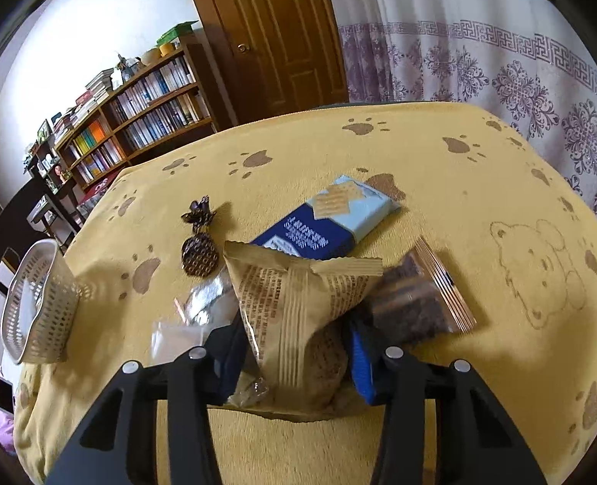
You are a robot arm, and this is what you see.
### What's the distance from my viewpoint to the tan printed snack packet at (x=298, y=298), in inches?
3.7 inches

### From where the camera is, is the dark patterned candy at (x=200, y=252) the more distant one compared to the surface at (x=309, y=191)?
nope

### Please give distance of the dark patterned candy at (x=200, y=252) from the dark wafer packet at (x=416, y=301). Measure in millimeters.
151 millimeters

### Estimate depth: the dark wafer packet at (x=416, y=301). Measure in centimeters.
11.3 centimeters

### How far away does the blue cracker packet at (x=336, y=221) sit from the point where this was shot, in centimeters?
16.7 centimeters

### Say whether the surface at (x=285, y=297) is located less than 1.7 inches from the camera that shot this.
nope

